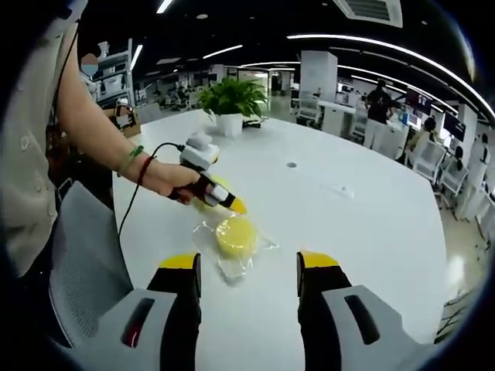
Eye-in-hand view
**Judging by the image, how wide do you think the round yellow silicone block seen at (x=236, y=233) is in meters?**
0.076 metres.

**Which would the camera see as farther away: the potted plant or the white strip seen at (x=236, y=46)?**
The white strip.

